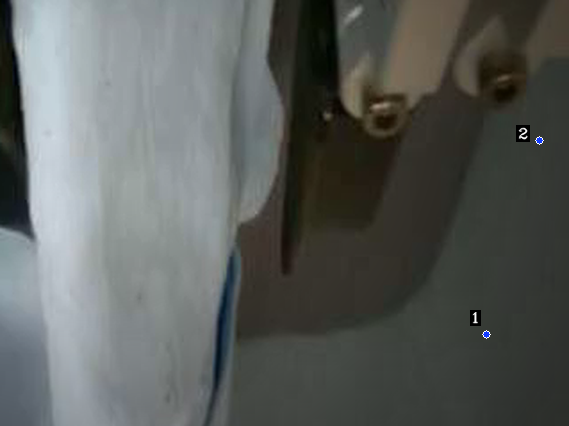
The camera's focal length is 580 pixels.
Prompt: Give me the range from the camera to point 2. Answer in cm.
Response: 55.2 cm

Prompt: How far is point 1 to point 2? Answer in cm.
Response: 16.7 cm

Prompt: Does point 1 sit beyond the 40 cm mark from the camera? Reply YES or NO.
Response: YES

